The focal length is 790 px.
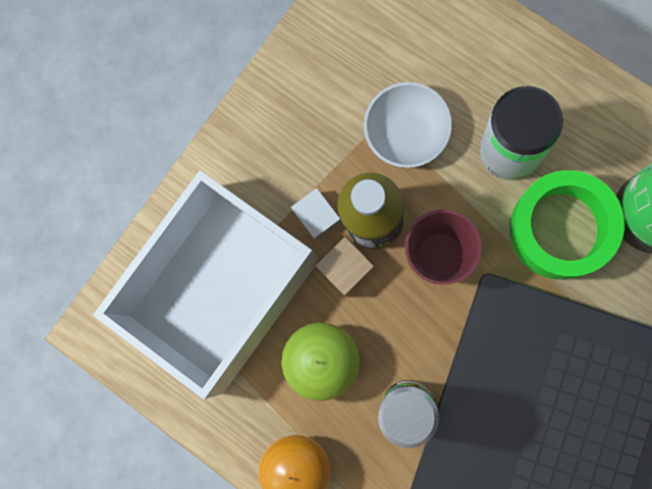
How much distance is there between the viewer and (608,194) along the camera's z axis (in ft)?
2.549

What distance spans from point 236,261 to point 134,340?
0.461 feet

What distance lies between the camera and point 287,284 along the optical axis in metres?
0.774

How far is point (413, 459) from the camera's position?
81.2cm

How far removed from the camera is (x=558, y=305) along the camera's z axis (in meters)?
0.804

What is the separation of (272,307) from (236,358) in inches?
2.42

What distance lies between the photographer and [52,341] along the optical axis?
2.845ft

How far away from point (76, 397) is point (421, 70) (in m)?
1.151

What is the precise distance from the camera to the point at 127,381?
2.800ft

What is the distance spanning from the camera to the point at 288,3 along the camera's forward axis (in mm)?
1737

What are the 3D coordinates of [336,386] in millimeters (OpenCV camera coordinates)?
(10, 138, 769)

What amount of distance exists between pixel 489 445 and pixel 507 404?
1.77 inches

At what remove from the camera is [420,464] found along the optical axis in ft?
2.624

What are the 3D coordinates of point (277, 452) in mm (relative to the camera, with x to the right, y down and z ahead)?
(-47, 203, 770)

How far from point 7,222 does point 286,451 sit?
3.936 feet

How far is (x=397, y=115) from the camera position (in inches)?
33.60

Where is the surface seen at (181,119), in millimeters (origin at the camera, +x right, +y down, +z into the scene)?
(-314, -272, 1729)
